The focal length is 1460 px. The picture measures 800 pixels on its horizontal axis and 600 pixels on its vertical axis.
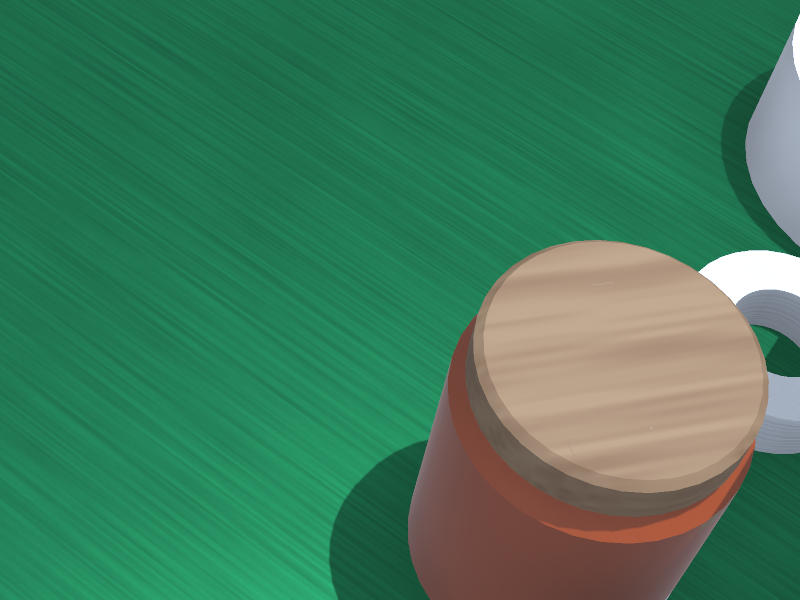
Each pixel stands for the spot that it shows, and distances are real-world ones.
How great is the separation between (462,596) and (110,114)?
0.207 m

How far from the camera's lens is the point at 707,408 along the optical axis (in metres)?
0.324

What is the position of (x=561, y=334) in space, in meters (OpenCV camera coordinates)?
(0.036, 0.008, 0.330)

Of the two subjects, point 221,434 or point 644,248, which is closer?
point 644,248

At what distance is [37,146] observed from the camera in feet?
1.539

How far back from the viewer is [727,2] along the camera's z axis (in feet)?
1.813

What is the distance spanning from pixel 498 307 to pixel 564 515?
4.9 centimetres

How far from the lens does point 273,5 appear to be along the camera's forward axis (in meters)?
0.520

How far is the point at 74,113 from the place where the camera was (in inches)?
18.86

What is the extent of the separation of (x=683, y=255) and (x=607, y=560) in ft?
0.556

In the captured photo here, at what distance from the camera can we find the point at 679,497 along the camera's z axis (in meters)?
0.317

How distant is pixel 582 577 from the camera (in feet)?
1.110

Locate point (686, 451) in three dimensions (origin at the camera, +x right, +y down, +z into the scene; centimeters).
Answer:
(6.2, 3.3, 31.6)

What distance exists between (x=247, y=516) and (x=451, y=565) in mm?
66

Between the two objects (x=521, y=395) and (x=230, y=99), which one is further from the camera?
(x=230, y=99)

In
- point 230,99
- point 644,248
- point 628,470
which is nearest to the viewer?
point 628,470

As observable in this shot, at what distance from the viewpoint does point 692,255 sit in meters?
0.477

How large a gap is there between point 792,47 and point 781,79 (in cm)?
1.2

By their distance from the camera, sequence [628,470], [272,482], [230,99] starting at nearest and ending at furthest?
[628,470] < [272,482] < [230,99]

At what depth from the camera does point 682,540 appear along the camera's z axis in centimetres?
33.2

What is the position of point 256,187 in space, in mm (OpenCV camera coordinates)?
(-46, -36, 471)

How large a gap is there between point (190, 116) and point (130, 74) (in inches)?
1.07

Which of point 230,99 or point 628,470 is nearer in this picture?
point 628,470
